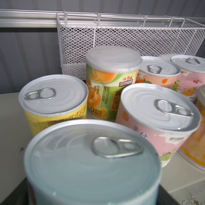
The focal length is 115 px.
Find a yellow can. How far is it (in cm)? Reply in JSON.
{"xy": [53, 101], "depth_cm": 12.1}
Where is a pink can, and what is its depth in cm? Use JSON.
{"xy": [158, 115], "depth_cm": 10.8}
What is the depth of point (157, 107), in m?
0.12
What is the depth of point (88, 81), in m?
0.16
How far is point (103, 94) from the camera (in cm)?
15.4
